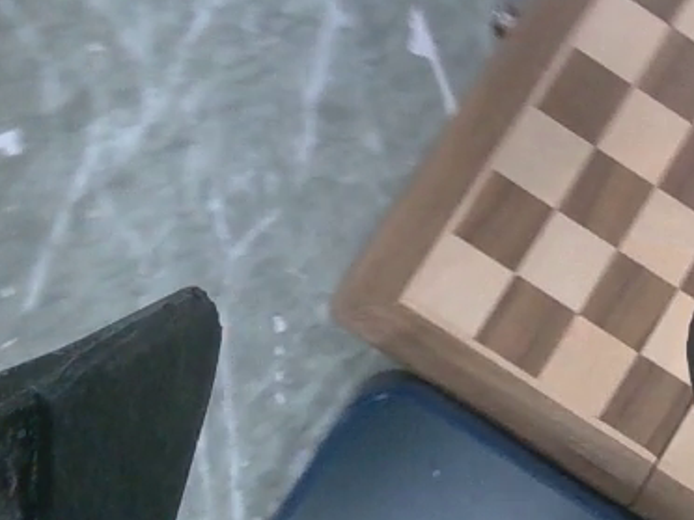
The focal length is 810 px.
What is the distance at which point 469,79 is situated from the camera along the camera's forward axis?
34.5cm

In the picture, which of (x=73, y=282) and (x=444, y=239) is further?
(x=73, y=282)

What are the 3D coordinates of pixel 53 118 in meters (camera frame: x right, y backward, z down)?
(-0.120, -0.358, -0.060)

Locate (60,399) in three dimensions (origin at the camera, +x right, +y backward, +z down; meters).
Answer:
(-0.033, -0.103, 0.016)

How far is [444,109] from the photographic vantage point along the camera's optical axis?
13.59 inches

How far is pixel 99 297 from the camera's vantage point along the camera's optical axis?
0.35m

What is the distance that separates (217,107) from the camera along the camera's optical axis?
13.89 inches

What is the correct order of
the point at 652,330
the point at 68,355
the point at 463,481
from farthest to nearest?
the point at 463,481, the point at 652,330, the point at 68,355

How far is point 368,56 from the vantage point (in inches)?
13.72

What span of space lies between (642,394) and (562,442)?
0.123 ft

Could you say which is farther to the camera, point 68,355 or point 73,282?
point 73,282

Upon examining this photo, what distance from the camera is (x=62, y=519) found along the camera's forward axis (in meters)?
0.10

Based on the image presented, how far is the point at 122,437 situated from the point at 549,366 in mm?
225

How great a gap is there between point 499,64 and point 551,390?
133 millimetres

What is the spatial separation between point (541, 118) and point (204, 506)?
0.690 feet

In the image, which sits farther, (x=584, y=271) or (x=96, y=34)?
(x=96, y=34)

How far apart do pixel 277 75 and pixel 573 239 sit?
144mm

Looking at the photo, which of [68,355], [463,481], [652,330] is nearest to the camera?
[68,355]

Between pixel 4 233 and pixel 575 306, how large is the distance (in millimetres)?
236

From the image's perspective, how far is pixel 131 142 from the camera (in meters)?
0.35

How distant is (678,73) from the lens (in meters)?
0.31

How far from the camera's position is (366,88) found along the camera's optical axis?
34.8 centimetres

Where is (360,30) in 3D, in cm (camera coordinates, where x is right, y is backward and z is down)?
(0.7, -34.9, -10.0)
